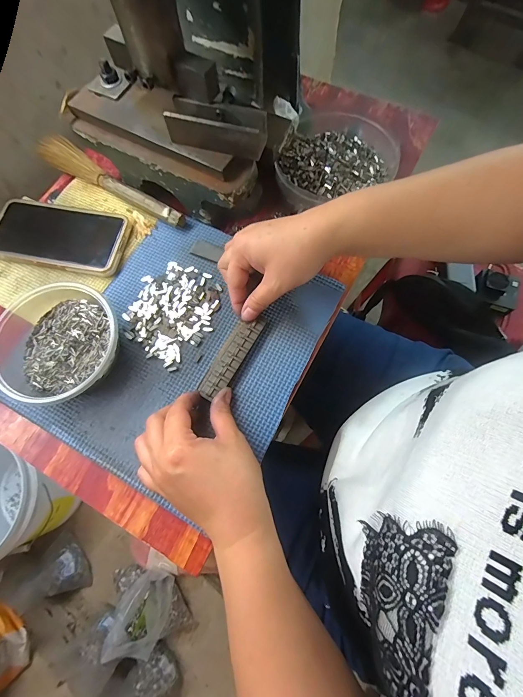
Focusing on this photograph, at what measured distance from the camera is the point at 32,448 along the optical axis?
320 millimetres

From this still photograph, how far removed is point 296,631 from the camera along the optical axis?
0.228 meters

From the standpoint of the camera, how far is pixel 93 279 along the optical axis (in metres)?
0.368

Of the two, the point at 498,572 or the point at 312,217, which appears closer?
the point at 498,572

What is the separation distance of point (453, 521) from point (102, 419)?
29.5cm

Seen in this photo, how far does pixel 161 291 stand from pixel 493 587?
1.114 feet

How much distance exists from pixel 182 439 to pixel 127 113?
1.101 feet

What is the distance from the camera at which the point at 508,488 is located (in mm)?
168

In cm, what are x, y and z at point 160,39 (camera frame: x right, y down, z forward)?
(-8.3, -25.3, 26.8)

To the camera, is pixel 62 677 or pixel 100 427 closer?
pixel 100 427

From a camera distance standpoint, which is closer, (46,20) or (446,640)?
(446,640)

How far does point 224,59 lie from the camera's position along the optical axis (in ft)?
1.143

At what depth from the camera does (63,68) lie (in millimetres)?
473

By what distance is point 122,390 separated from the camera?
12.83 inches

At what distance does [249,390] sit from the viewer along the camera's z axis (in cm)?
31.9

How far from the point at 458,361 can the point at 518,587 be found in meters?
0.374

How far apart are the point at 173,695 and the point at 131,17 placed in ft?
3.858

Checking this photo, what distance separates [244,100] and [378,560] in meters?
0.446

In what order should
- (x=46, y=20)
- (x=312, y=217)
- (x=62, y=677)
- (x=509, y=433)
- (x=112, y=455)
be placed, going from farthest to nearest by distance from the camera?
(x=62, y=677), (x=46, y=20), (x=112, y=455), (x=312, y=217), (x=509, y=433)

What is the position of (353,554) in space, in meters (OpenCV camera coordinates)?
(0.072, 0.160, 0.256)

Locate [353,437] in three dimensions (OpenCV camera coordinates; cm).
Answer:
(10.5, 10.1, 37.2)

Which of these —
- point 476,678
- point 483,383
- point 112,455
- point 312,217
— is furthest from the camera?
point 112,455

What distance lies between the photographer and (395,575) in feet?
0.598
